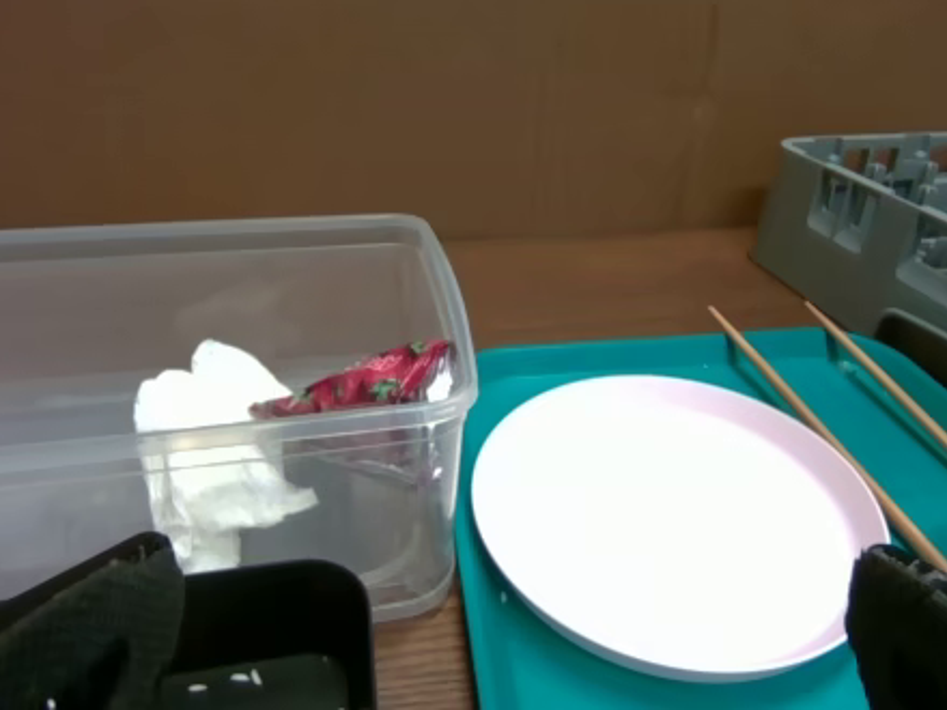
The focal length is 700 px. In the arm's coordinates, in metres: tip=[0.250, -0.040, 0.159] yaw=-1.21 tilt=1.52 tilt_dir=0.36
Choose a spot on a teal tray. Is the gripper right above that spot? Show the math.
Teal tray: at (539, 674)
Spot straight below the gripper: below the picture
Error right in the picture ≈ 0.017 m
Error up in the picture ≈ 0.099 m
Picture right, in the arm's axes = (cos(yaw), sin(yaw)) = (cos(-1.21), sin(-1.21)) = (0.353, -0.936)
Picture up, in the arm's axes = (-sin(yaw), cos(yaw)) = (0.936, 0.353)
Move = error right × picture right + error up × picture up = 0.017 × (0.353, -0.936) + 0.099 × (0.936, 0.353) = (0.099, 0.019) m
Goal = tip + move = (0.250, -0.040) + (0.099, 0.019) = (0.349, -0.021) m
Distance to move = √(0.099² + 0.019²) = 0.101 m
Lined up (within 0.02 m)? 0.101 ≥ 0.02, so no
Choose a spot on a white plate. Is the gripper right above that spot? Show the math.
White plate: at (676, 517)
Spot straight below the gripper: below the picture
Error right in the picture ≈ 0.084 m
Error up in the picture ≈ 0.180 m
Picture right, in the arm's axes = (cos(yaw), sin(yaw)) = (cos(-1.21), sin(-1.21)) = (0.353, -0.936)
Picture up, in the arm's axes = (-sin(yaw), cos(yaw)) = (0.936, 0.353)
Move = error right × picture right + error up × picture up = 0.084 × (0.353, -0.936) + 0.180 × (0.936, 0.353) = (0.198, -0.015) m
Goal = tip + move = (0.250, -0.040) + (0.198, -0.015) = (0.448, -0.055) m
Distance to move = √(0.198² + (-0.015)²) = 0.199 m
Lined up (within 0.02 m)? 0.199 ≥ 0.02, so no
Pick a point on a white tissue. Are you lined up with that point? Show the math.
White tissue: at (222, 491)
Spot straight below the gripper: below the picture
Error right in the picture ≈ -0.096 m
Error up in the picture ≈ 0.112 m
Picture right, in the arm's axes = (cos(yaw), sin(yaw)) = (cos(-1.21), sin(-1.21)) = (0.353, -0.936)
Picture up, in the arm's axes = (-sin(yaw), cos(yaw)) = (0.936, 0.353)
Move = error right × picture right + error up × picture up = -0.096 × (0.353, -0.936) + 0.112 × (0.936, 0.353) = (0.071, 0.129) m
Goal = tip + move = (0.250, -0.040) + (0.071, 0.129) = (0.321, 0.089) m
Distance to move = √(0.071² + 0.129²) = 0.147 m
Lined up (within 0.02 m)? 0.147 ≥ 0.02, so no
